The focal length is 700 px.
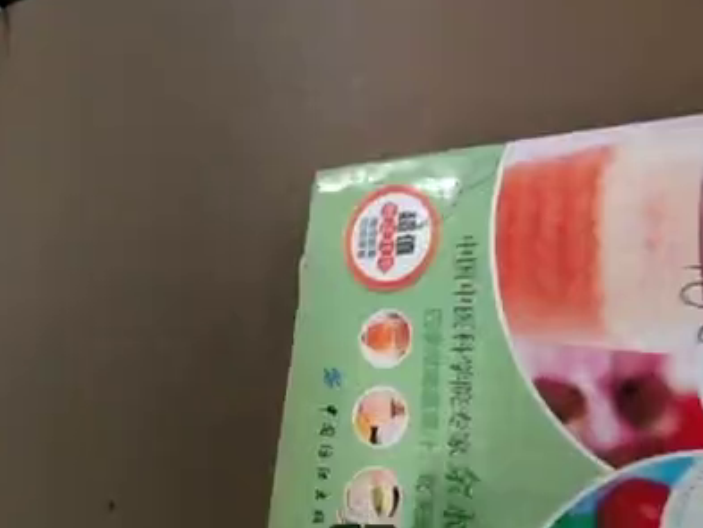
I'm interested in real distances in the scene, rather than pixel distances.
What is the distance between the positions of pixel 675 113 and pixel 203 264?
196 mm

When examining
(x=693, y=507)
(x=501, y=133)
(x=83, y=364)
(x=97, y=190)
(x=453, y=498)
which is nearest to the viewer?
(x=693, y=507)

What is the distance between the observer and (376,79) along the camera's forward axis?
0.929 feet

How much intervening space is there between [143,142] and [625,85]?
222 mm

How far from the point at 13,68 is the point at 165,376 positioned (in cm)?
22.4

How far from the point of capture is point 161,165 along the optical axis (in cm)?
33.4

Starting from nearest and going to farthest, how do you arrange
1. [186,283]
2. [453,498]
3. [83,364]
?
[453,498] → [186,283] → [83,364]

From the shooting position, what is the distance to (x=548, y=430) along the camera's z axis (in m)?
0.165

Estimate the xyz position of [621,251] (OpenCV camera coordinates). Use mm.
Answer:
(67, -3, 167)

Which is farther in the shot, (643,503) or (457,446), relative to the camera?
(457,446)

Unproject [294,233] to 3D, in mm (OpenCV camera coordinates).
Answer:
(-23, -12, 285)

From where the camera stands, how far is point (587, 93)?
9.33 inches

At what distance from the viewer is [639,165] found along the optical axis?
171 mm

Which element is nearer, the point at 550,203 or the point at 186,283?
the point at 550,203

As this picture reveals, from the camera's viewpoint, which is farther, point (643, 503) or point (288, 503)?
point (288, 503)

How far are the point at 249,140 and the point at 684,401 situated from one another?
216 millimetres

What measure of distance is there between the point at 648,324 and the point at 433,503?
0.233ft

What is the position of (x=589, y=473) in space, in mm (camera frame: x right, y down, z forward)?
(56, 49, 157)

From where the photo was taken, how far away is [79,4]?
0.396 m

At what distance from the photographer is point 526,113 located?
9.71 inches

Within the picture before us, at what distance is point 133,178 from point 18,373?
0.113 metres

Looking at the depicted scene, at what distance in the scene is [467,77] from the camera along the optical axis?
26.2 centimetres

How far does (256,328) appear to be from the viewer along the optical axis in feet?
0.929
